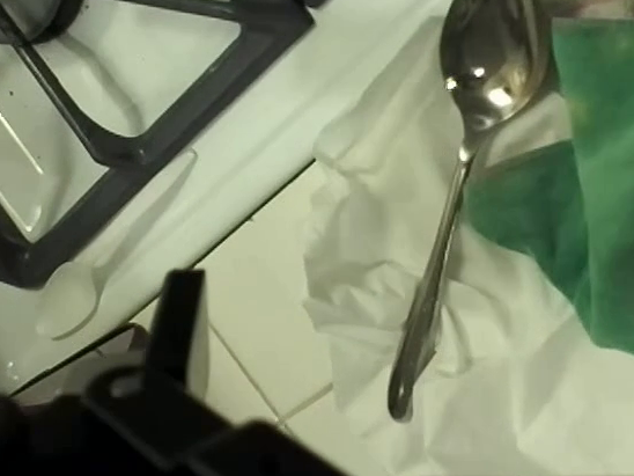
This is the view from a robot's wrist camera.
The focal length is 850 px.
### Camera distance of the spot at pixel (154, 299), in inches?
Roughly 15.8in.

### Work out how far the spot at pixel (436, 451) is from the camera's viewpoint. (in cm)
Roughly 33.2cm.

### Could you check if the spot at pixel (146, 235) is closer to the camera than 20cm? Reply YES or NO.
NO.

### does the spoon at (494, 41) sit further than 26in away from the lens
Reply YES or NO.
NO.

